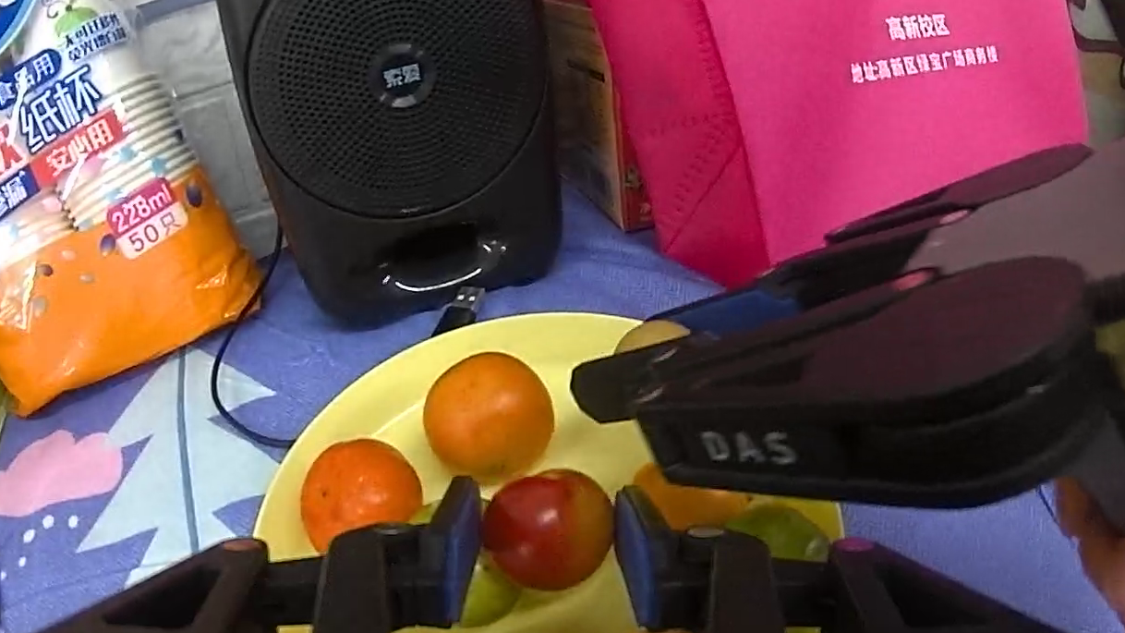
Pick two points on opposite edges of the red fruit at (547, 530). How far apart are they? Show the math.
Physical span ≈ 2.6 cm
Edge pixels: (547, 470), (547, 590)
Apparent span = 590 - 470 = 120 px
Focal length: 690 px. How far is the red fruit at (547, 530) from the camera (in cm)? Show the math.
Depth = focal length · physical span / apparent span = 690 · 2.6 / 120 = 14.9 cm
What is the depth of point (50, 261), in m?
0.248
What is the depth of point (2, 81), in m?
0.217
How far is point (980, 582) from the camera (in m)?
0.180
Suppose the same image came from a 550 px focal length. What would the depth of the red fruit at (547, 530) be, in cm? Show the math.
Depth = focal length · physical span / apparent span = 550 · 2.6 / 120 = 11.9 cm
